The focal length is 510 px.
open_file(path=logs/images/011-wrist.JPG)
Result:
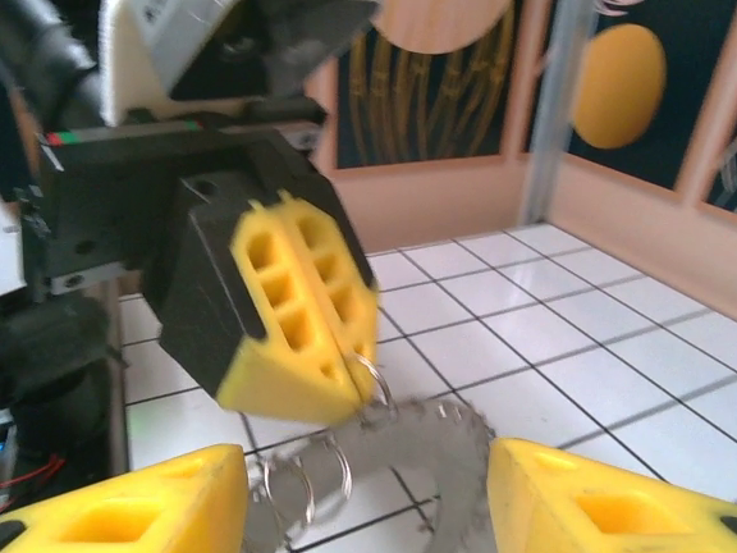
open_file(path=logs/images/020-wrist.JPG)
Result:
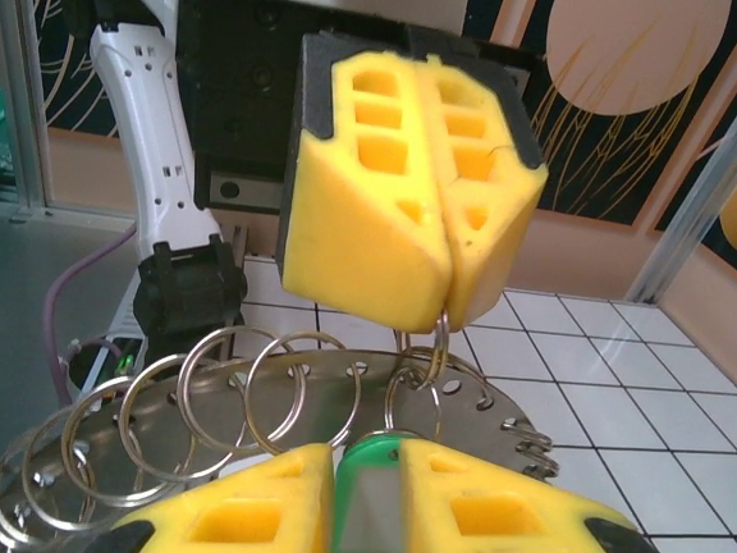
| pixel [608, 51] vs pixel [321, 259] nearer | pixel [321, 259] |
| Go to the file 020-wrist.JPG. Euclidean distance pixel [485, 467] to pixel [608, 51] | 78 cm |
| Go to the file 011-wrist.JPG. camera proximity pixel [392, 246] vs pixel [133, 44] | pixel [133, 44] |
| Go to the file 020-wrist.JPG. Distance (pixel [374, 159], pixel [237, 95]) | 6 cm |
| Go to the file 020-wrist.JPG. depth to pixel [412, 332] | 9 cm |
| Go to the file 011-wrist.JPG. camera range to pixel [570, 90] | 85 cm |
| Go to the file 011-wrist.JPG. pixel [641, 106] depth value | 75 cm |
